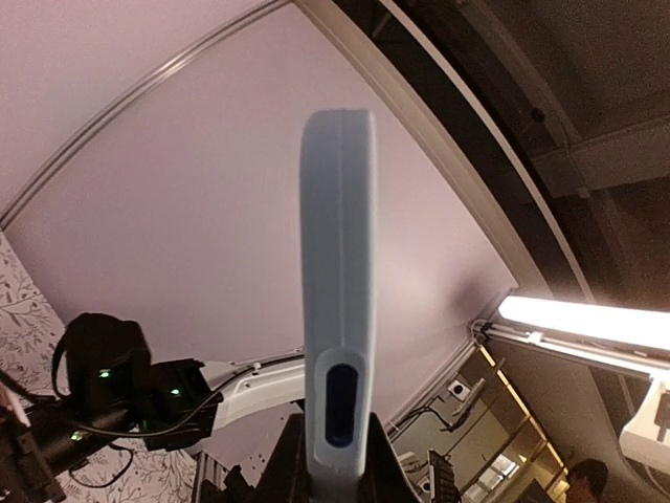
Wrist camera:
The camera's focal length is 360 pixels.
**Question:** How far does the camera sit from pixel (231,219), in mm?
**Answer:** 765 mm

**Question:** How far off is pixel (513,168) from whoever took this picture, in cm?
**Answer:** 228 cm

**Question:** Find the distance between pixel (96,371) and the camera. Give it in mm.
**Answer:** 206 mm

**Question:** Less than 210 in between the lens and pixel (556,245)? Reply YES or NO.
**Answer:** YES

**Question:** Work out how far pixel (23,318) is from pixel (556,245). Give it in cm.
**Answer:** 301 cm

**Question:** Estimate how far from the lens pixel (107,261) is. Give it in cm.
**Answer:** 68 cm

